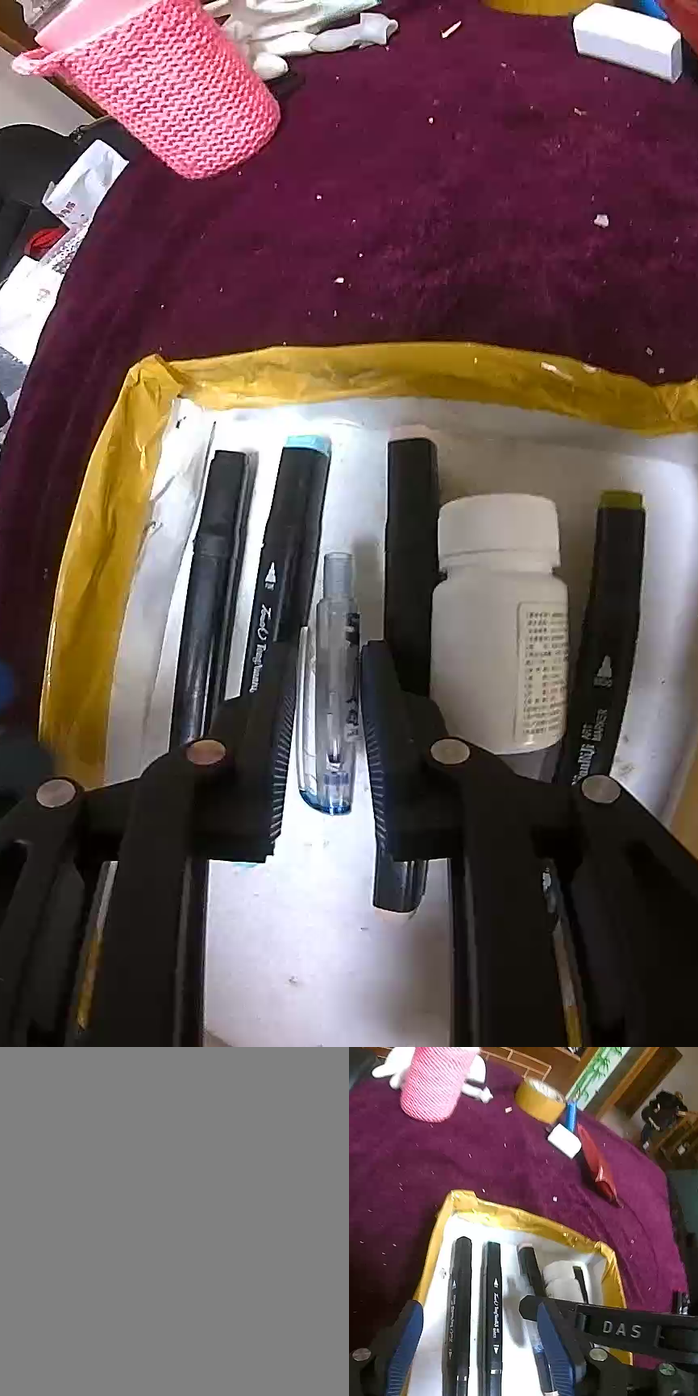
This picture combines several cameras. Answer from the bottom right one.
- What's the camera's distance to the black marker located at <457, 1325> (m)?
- Its depth is about 0.165 m.
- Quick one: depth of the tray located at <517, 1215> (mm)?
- 216 mm.
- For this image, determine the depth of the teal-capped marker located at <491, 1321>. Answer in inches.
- About 7.0 in.
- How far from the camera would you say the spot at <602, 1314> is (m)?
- It's about 0.108 m away.
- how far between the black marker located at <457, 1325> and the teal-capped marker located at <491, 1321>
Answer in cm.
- Around 2.7 cm.
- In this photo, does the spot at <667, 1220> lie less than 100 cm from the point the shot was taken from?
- yes
